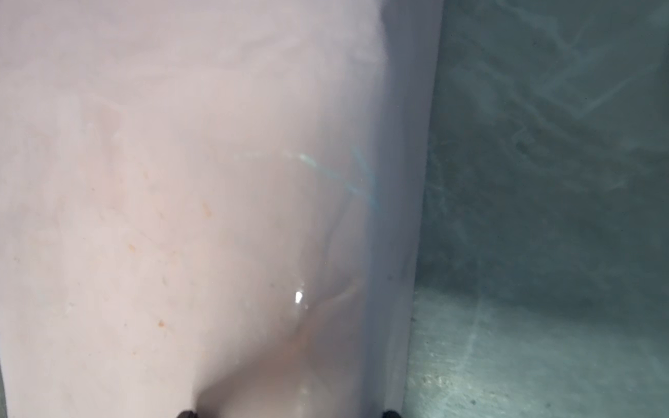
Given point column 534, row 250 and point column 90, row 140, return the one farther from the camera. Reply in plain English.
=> When point column 534, row 250 and point column 90, row 140 are compared by camera distance, the farther is point column 534, row 250.
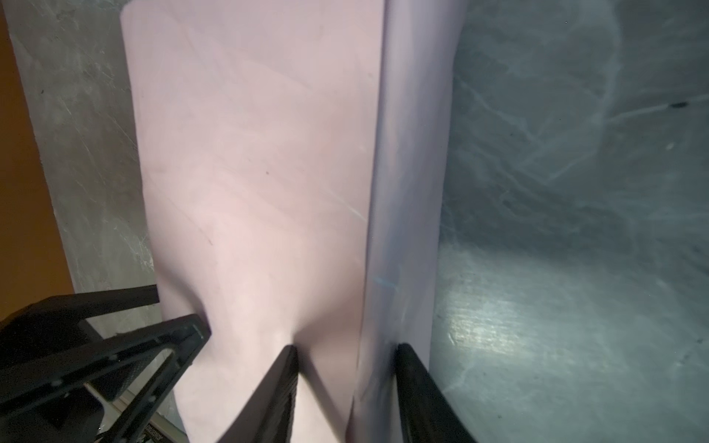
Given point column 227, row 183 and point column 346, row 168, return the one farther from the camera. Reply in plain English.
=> When point column 227, row 183 and point column 346, row 168 are compared by camera distance, the farther is point column 227, row 183.
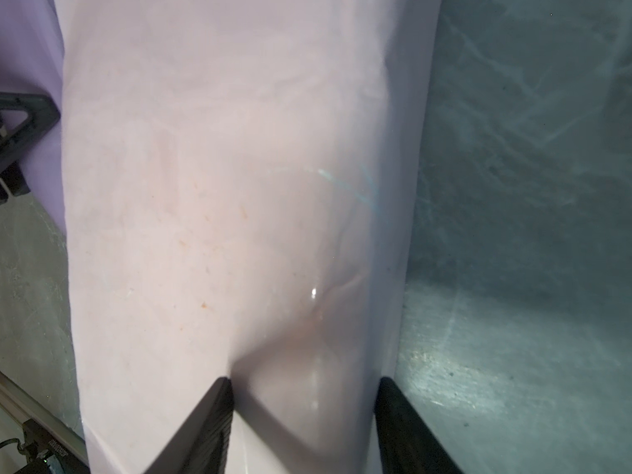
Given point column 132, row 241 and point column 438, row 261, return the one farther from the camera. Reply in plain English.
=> When point column 132, row 241 and point column 438, row 261 are compared by camera distance, the farther is point column 438, row 261.
